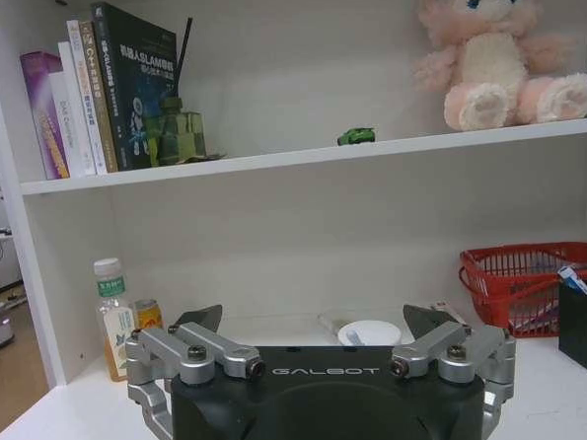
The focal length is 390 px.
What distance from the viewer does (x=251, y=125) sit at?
785mm

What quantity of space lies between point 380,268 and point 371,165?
0.708 feet

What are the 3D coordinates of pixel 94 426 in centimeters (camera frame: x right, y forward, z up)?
(-27.8, 53.4, -28.8)

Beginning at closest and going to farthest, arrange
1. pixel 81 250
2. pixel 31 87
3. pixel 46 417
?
pixel 46 417, pixel 31 87, pixel 81 250

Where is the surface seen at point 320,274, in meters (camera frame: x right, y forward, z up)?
(0.057, 0.825, -0.116)

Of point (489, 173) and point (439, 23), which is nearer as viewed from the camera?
point (439, 23)

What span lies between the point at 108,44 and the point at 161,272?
469mm

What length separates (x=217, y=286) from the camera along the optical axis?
2.798 feet

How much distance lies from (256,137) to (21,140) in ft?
1.309

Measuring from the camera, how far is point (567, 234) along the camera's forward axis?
762 millimetres

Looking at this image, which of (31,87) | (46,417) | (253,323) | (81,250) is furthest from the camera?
(253,323)

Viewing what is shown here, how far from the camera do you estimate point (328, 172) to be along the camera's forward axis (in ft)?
2.576

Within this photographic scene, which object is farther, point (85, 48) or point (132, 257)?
point (132, 257)

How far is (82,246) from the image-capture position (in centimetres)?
73.1

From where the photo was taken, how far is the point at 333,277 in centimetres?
82.3

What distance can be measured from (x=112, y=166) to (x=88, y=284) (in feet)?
0.839

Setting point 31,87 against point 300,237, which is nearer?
point 31,87

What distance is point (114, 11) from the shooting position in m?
0.610

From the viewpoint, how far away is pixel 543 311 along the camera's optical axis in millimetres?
622

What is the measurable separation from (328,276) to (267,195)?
0.698ft

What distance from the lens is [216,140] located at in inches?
31.41

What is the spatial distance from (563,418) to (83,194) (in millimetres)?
834

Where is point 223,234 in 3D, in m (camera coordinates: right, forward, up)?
(-0.150, 0.830, -0.031)
